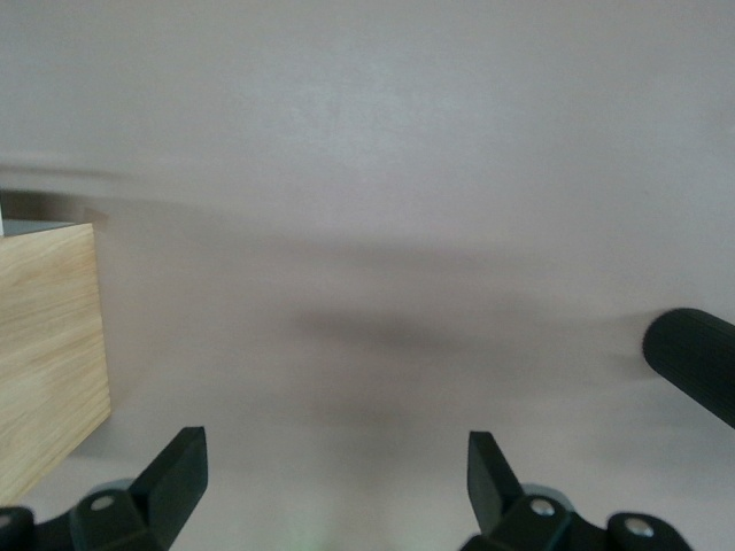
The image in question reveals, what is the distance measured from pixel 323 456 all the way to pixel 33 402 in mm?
336

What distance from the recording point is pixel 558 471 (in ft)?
1.971

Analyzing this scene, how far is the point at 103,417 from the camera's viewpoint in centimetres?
57.0

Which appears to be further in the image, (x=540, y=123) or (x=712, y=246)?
(x=712, y=246)

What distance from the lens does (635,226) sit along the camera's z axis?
1.714 feet

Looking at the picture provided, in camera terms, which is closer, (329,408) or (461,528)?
(329,408)

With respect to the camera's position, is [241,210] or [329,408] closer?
[241,210]

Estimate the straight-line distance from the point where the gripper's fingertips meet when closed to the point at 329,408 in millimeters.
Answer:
434

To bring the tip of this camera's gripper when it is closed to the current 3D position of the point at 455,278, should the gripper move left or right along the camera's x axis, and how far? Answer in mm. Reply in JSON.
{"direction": "right", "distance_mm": 113}

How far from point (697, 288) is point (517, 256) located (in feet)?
0.751

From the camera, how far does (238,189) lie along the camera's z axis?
1.694ft

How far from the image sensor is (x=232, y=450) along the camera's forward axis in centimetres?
59.7

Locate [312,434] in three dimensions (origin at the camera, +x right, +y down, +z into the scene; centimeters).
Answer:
(-7.7, 20.9, 59.0)

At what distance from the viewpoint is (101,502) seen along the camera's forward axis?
0.108m

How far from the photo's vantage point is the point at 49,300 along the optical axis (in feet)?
1.465

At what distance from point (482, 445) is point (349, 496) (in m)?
0.534

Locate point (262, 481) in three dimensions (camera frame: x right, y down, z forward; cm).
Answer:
(-14.9, 28.2, 60.9)

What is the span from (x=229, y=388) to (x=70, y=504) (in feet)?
0.984

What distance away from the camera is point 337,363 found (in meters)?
0.566

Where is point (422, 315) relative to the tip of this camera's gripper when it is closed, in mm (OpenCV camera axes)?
(74, -13, 386)

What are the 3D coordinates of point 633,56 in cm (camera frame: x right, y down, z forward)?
(28.6, -24.0, 47.9)

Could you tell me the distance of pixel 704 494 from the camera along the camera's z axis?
608 millimetres

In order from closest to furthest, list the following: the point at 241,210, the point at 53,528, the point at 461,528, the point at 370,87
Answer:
the point at 53,528, the point at 370,87, the point at 241,210, the point at 461,528

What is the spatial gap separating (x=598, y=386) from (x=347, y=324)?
13.19 inches

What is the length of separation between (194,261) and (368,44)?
1.047 feet

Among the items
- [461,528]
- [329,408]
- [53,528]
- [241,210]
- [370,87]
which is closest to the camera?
[53,528]

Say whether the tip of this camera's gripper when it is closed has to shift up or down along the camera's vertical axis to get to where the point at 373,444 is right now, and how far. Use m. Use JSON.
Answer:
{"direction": "down", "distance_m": 0.164}
